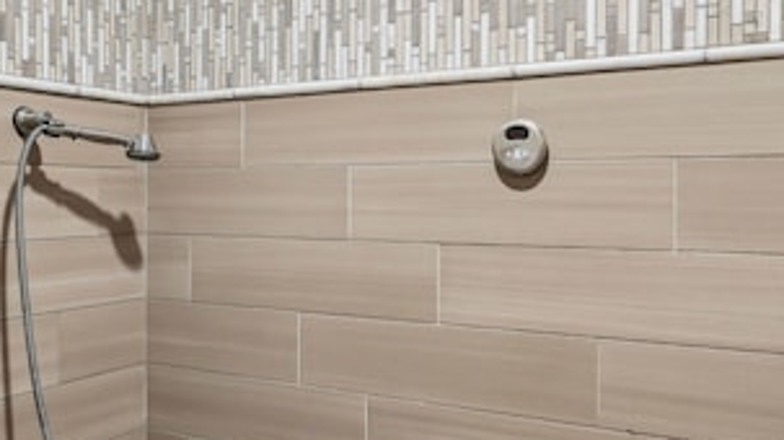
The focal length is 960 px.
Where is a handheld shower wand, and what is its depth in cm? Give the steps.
Location: (84, 133)
Opposite edges: (11, 117), (159, 151)
Apparent size = √((159 - 11)² + (151 - 117)²) = 152 px
Real size ≈ 21.9 cm
Distance = focal length · real size / apparent size = 960 · 21.9 / 152 = 138.3 cm
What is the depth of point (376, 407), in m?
1.399
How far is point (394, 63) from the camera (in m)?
1.380
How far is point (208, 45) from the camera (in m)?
1.557
